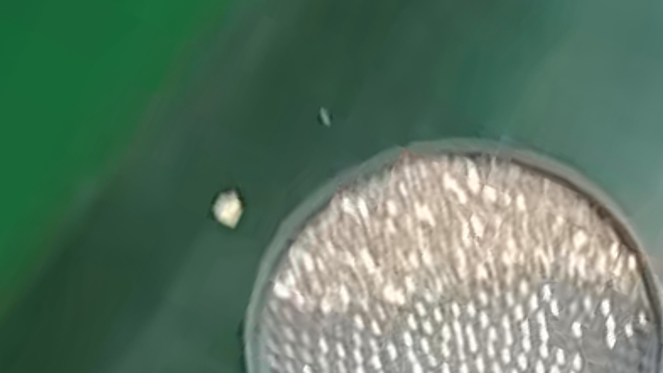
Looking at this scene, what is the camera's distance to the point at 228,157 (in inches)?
14.66

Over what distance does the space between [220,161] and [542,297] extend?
0.112 metres

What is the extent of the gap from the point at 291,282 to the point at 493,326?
0.197 feet

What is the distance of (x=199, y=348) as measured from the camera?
342 mm

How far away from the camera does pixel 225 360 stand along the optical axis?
34.0 centimetres

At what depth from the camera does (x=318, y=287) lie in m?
0.336

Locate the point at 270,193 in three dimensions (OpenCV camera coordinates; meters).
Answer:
(-0.019, 0.002, 0.365)

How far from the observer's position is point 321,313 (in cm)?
33.3

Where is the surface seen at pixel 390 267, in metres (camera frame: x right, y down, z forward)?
(0.017, 0.024, 0.336)

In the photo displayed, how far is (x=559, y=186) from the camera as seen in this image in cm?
33.8

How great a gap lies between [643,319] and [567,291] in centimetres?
2.3

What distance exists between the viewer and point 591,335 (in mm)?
320

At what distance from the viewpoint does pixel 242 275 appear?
351 millimetres

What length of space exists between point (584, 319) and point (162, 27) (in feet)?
0.920

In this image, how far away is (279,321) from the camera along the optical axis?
0.332 meters

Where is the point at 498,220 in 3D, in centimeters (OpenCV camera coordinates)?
(5.0, 1.0, 33.8)
